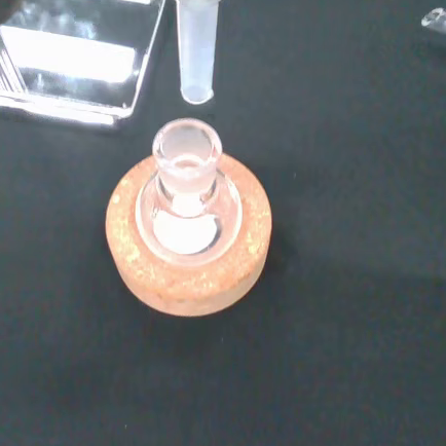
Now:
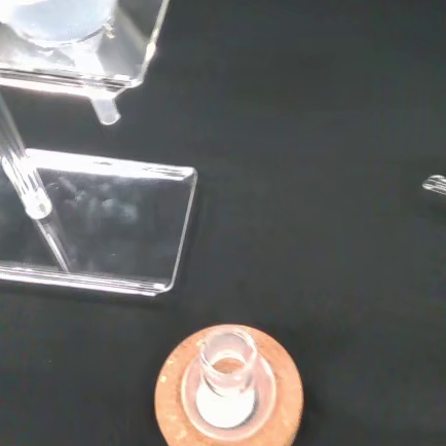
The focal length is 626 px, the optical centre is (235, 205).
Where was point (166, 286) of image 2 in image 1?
[125, 111]
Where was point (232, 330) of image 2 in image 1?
[193, 123]
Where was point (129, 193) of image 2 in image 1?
[87, 10]
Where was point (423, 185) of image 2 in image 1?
[422, 21]
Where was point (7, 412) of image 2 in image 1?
out of view
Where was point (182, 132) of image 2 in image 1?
out of view
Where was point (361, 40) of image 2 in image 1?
out of view
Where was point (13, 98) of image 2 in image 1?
out of view
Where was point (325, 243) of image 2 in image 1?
[307, 78]
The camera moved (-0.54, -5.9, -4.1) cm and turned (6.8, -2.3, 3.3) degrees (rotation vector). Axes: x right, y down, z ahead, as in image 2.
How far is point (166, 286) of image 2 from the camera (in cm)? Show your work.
Same point in image 1: (125, 111)
Lens distortion: small
With the camera's turn undone = (125, 111) rotated by (-6.8, 2.3, -3.3) degrees = (149, 192)
Disparity in y = 192 − 286 = -94 px
Pixels from centre = 192 − 205 = -13 px
Depth = (focal length × move down − pixels from centre × move ahead) ÷ disparity = (626 × (-5.9) − (-13) × (-4.1)) ÷ (-94) = (-3693.4 − 53.3) ÷ (-94) = -3746.7 ÷ (-94) = 39.9 cm
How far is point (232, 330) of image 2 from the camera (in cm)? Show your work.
Same point in image 1: (193, 123)
Lens distortion: small
With the camera's turn undone = (193, 123) rotated by (-6.8, 2.3, -3.3) degrees = (216, 200)
Disparity in y = 200 − 330 = -130 px
Pixels from centre = 200 − 205 = -5 px
Depth = (focal length × move down − pixels from centre × move ahead) ÷ disparity = (626 × (-5.9) − (-5) × (-4.1)) ÷ (-130) = (-3693.4 − 20.5) ÷ (-130) = -3713.9 ÷ (-130) = 28.6 cm
